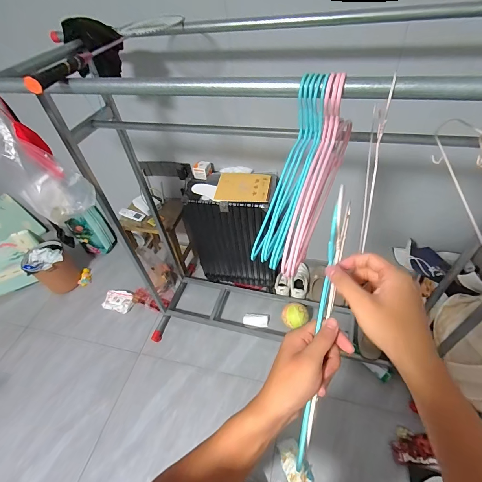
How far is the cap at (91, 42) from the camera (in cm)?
94.9
